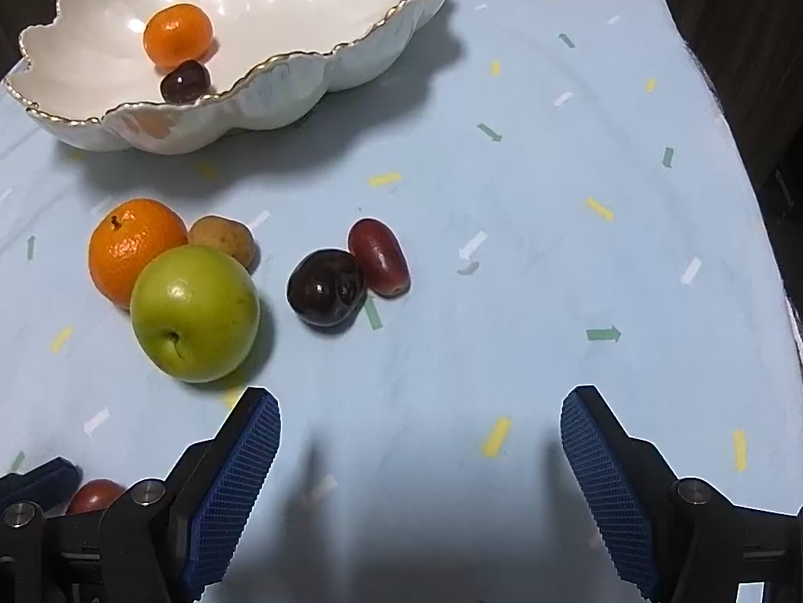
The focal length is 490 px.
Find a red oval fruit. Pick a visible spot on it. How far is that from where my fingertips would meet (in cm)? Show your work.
Where the fingertips would meet: at (423, 398), depth ~ 12.9 cm
Red oval fruit: at (383, 264), depth ~ 18.1 cm
Forward = object depth - fingertip depth = 18.1 - 12.9 = 5.2 cm
Right of the fingertips ~ -1.4 cm
Down from the fingertips ~ -3.7 cm
Total distance = sqrt(forward**2 + right**2 + down**2) = sqrt(5.2**2 + (-1.4)**2 + (-3.7)**2) = 6.5 cm
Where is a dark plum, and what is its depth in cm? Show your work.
Location: (327, 281)
Opposite edges: (299, 316), (355, 259)
Size in the image = sqrt((355 - 299)**2 + (316 - 259)**2) = 80 px
Real size ~ 2.9 cm
Depth = focal length * real size / size in the image = 490 * 2.9 / 80 = 17.8 cm
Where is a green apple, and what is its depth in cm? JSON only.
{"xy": [196, 303], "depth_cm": 14.2}
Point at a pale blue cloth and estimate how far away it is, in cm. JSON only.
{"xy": [383, 527], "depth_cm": 14.0}
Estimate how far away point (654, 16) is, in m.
0.293
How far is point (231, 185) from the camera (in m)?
0.221
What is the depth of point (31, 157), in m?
0.237
